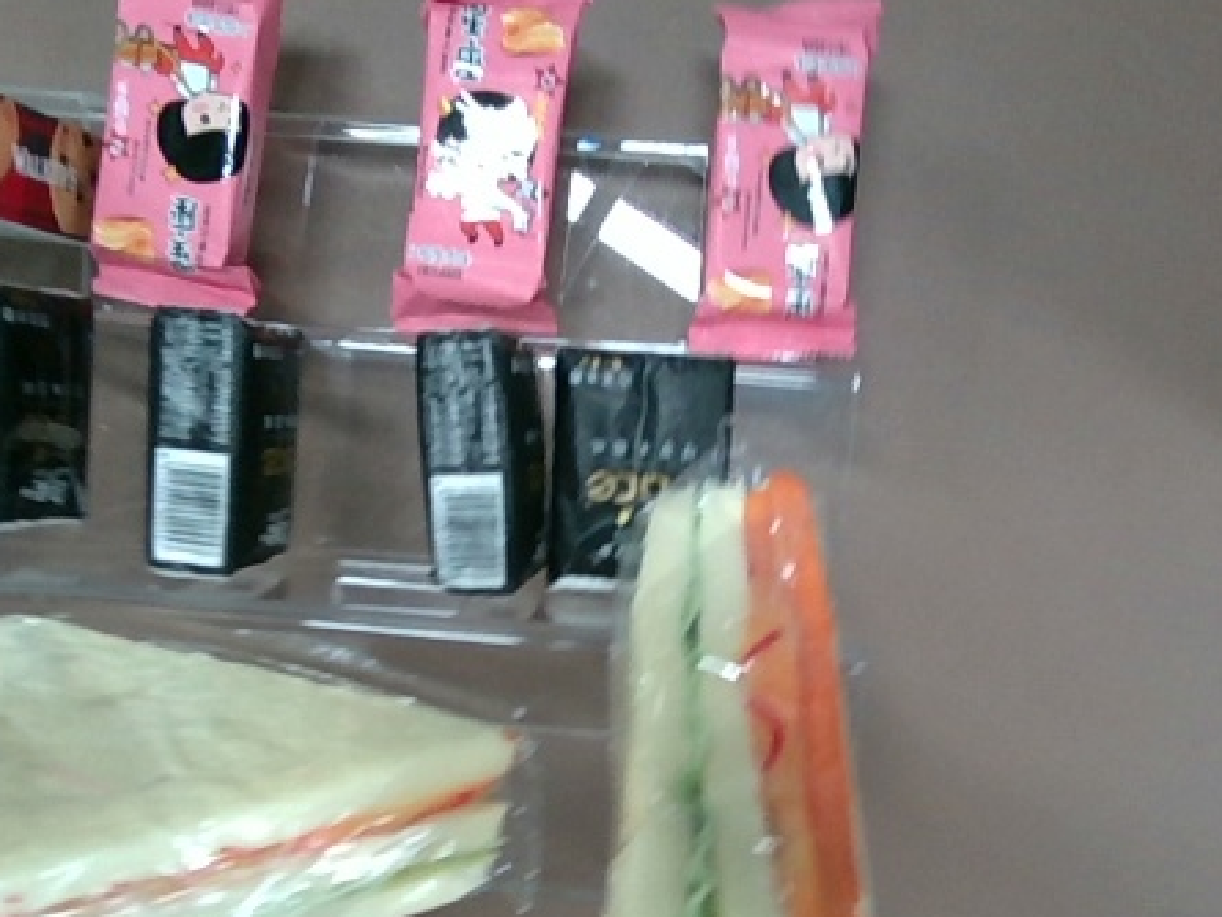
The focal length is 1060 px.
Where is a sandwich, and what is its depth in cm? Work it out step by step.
Location: (737, 888)
Opposite edges: (619, 796), (852, 796)
Size in pixels = 852 - 619 = 233 px
Physical size ~ 5.0 cm
Depth = focal length * physical size / size in pixels = 1060 * 5.0 / 233 = 22.7 cm
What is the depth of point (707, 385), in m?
0.310
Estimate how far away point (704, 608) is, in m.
0.253
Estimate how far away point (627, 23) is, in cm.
40.9
